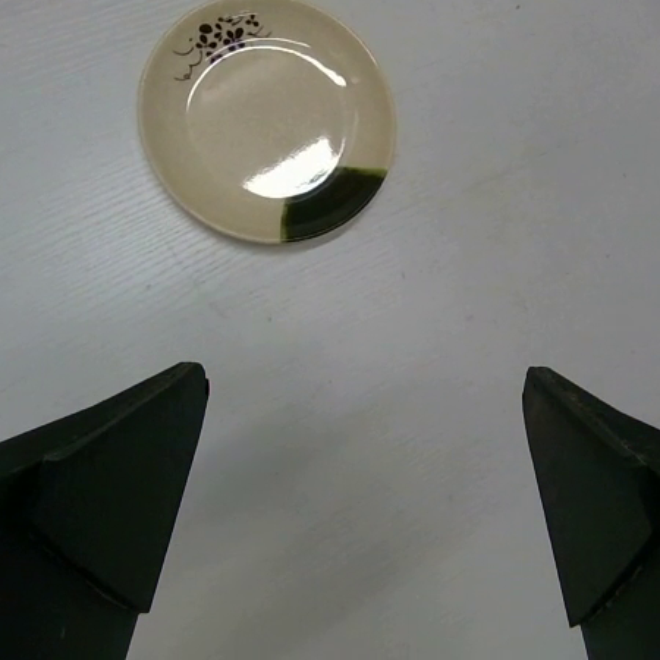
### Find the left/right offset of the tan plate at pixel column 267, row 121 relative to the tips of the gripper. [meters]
left 0.068 m

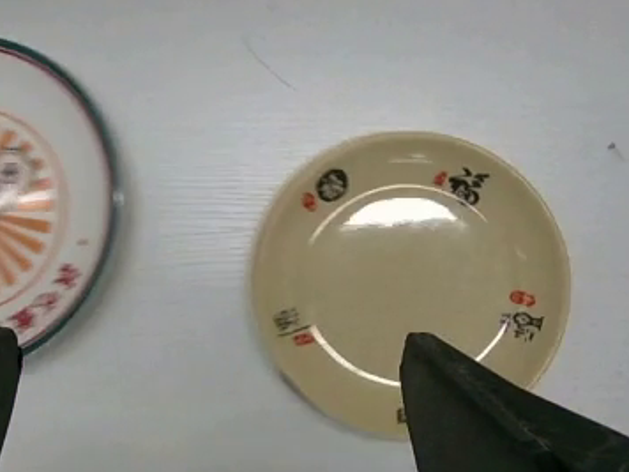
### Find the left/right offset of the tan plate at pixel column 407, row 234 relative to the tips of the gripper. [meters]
right 0.098 m

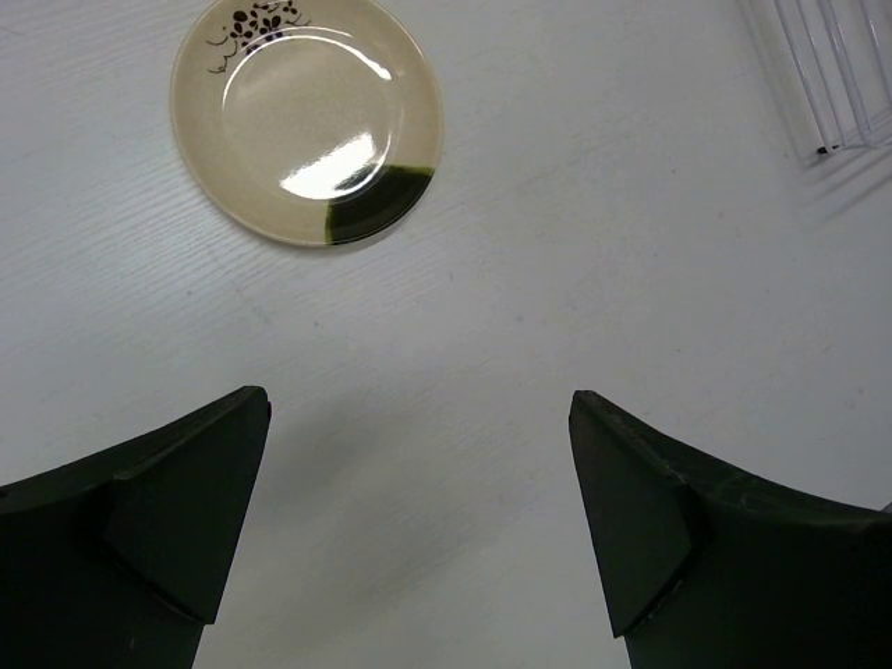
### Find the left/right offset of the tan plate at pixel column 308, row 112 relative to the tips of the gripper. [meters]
left 0.072 m

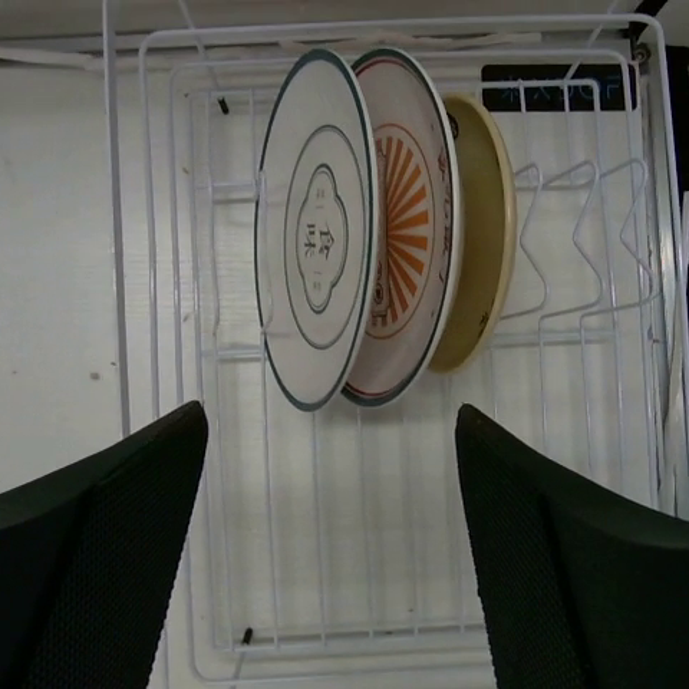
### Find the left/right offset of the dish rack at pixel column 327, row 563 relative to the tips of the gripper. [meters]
left 0.013 m

